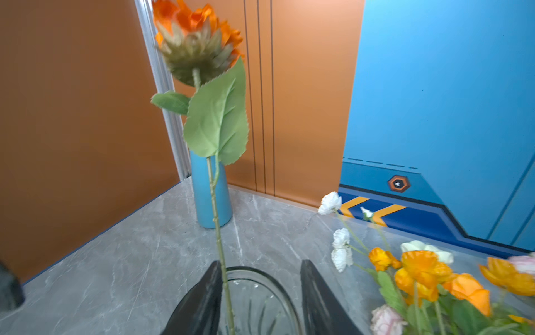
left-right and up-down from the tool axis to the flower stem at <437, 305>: Right: 0.26m, then down: 0.21m.
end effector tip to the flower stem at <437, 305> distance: 0.34m.
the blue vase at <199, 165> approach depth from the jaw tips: 0.33m.
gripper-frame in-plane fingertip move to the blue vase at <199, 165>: Left: 0.14m, then down: 0.12m.
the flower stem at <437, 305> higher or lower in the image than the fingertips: Lower.
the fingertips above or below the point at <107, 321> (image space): Above.
